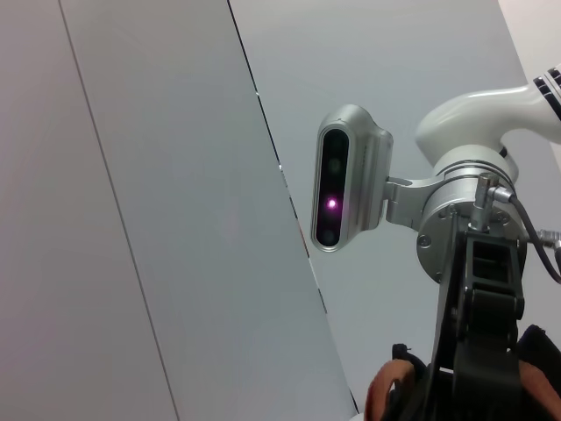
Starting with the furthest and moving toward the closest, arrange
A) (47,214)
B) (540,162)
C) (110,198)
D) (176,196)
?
1. (540,162)
2. (176,196)
3. (110,198)
4. (47,214)

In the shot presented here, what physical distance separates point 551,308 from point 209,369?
49.8 centimetres

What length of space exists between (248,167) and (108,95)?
0.284 meters

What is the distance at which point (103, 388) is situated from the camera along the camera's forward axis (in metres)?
0.476

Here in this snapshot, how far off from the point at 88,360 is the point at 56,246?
10.4 centimetres

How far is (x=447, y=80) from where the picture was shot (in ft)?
2.678

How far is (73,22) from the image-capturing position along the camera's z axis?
0.604 m

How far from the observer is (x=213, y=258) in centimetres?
68.5

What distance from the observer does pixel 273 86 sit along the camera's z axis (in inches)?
37.16

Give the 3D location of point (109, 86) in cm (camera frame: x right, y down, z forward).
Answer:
(-19.1, -14.6, 62.1)

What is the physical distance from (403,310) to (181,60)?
0.517 metres

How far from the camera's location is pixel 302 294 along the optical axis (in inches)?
34.11

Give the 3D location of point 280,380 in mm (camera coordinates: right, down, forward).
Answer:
(7, 227, 726)

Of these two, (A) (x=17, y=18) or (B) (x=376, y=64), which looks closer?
(A) (x=17, y=18)

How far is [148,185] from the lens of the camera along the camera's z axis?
623mm

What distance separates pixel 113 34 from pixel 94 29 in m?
0.031

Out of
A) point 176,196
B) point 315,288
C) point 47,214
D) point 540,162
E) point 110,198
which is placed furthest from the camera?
point 315,288

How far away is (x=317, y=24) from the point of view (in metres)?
0.902

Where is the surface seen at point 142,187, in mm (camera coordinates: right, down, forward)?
(-151, -29, 612)

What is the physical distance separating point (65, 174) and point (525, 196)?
2.031ft

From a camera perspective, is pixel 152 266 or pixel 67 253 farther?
pixel 152 266

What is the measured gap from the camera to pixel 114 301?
52.0 cm

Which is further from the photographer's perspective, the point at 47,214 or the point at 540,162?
the point at 540,162
